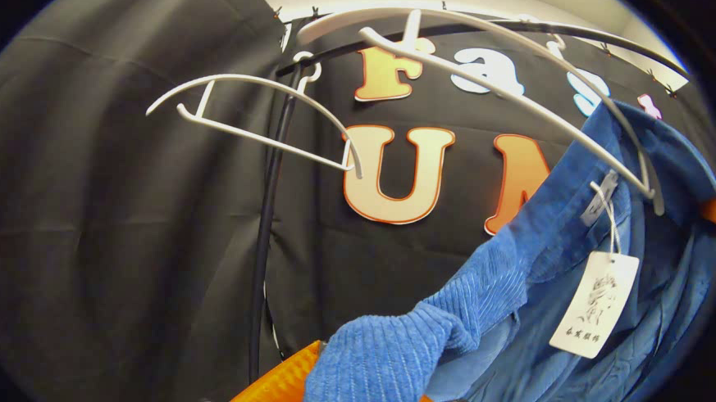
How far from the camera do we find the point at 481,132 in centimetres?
63.7

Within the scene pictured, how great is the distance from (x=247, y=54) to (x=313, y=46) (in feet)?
0.932

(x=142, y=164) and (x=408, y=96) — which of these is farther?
(x=408, y=96)

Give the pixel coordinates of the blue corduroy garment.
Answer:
(377, 376)

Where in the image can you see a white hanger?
(516, 93)

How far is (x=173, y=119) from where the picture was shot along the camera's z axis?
0.455m

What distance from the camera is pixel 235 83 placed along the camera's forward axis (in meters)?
0.656

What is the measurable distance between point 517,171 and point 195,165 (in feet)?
2.707

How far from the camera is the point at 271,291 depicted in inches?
33.36

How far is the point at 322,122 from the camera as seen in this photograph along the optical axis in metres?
0.815

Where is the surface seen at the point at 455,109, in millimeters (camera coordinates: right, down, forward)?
(280, -296, 667)

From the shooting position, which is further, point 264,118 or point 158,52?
point 264,118

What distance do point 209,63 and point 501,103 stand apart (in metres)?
0.814

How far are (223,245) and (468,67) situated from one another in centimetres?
95.4

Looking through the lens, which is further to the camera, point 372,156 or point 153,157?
point 372,156

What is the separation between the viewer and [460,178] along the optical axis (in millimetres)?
654

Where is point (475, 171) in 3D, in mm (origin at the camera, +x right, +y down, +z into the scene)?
(310, -91, 640)

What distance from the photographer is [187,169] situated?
51.9cm

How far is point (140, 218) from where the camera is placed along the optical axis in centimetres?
39.2
